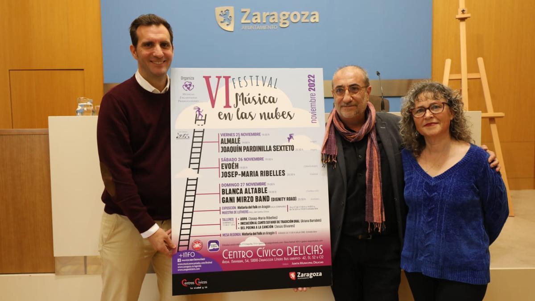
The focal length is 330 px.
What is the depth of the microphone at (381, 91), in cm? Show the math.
Edges: (378, 71), (383, 111)
Real span across the view ≈ 31.4 cm
Span in the image = sqrt((383 - 378)^2 + (111 - 71)^2) = 40 px
Distance = focal length * real span / span in the image = 330 * 31.4 / 40 = 259.1 cm
